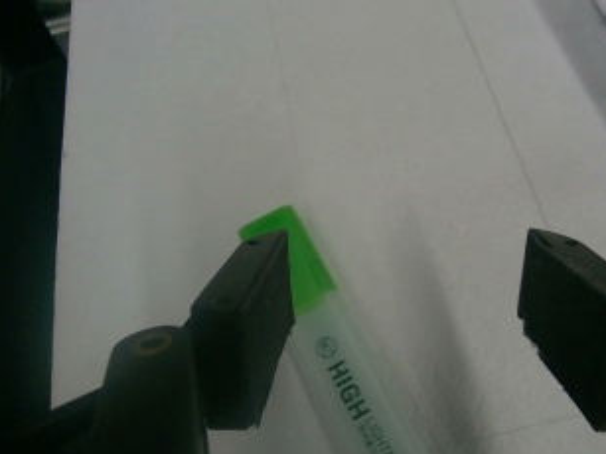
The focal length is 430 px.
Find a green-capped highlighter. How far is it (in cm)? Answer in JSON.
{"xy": [379, 445], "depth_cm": 13.6}
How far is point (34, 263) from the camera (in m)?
0.18
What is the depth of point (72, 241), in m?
0.18
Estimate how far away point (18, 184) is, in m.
0.20
